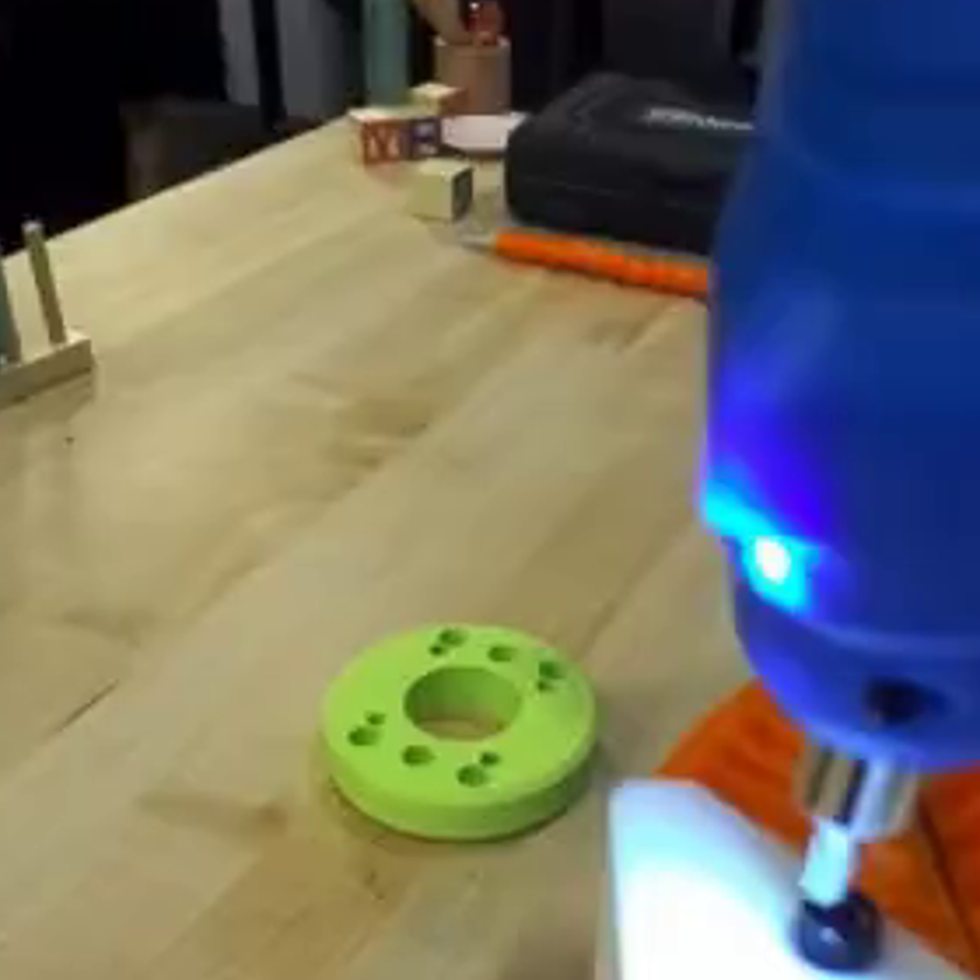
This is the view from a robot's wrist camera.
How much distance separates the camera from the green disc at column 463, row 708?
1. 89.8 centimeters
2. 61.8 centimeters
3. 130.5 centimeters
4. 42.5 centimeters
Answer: 4. 42.5 centimeters
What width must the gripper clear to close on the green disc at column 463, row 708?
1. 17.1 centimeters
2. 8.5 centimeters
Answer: 2. 8.5 centimeters
